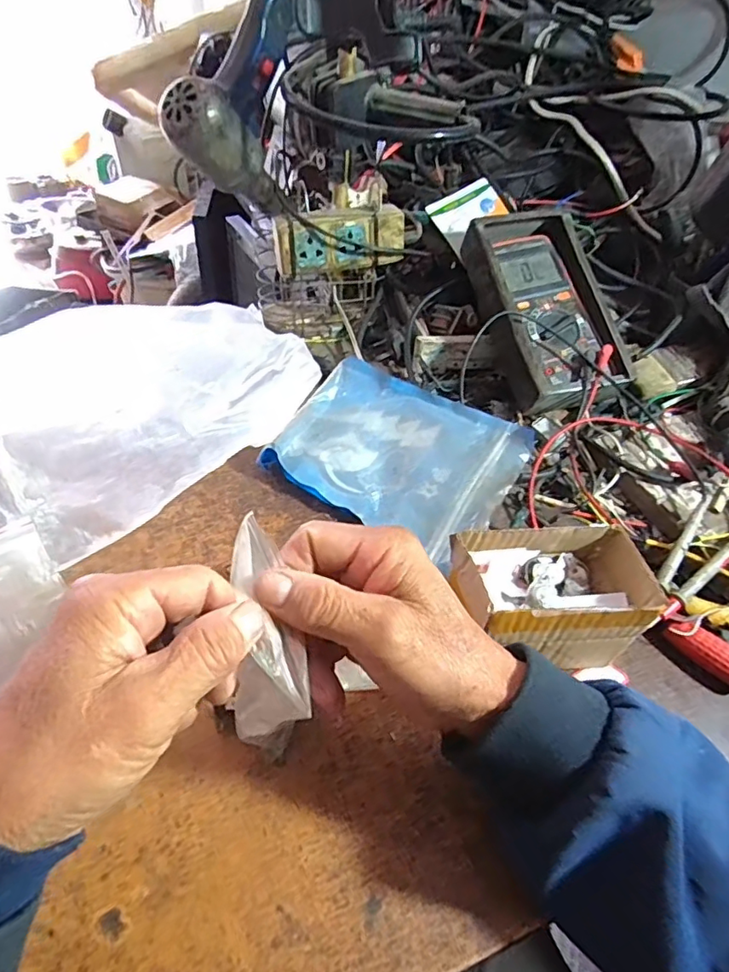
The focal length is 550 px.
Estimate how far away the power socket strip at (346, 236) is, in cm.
56.1
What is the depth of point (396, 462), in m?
0.462
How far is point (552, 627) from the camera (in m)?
0.327
